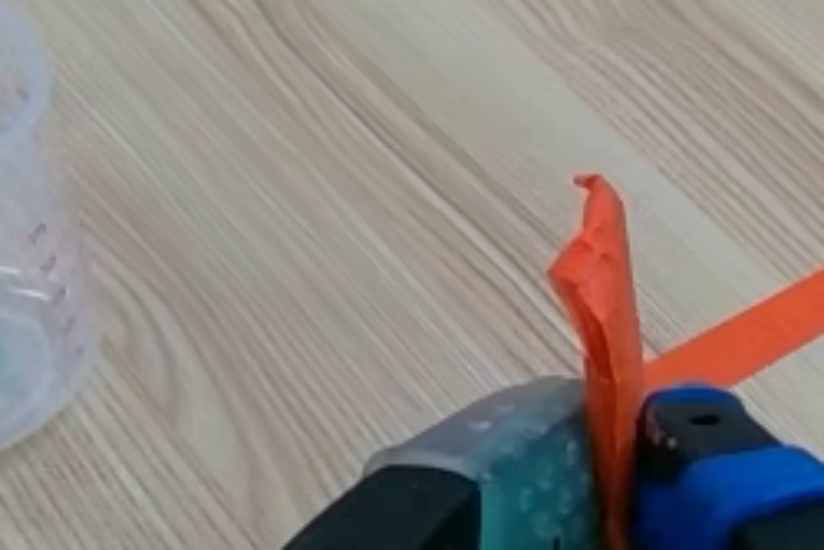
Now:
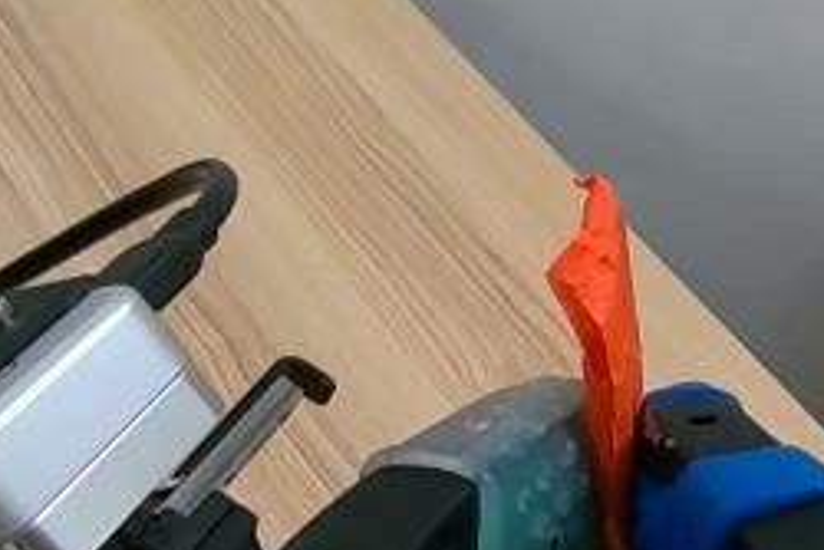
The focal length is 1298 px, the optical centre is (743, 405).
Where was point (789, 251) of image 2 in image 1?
out of view
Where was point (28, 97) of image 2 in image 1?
out of view
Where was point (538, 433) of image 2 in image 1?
on the gripper
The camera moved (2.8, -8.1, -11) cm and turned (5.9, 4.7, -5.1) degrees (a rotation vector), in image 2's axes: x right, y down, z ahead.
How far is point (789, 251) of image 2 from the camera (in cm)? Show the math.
Match in image 1: out of view, so can't triangulate
Estimated depth ≈ 107.7 cm
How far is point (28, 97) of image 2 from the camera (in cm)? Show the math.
Match in image 1: out of view, so can't triangulate
Estimated depth ≈ 61.0 cm
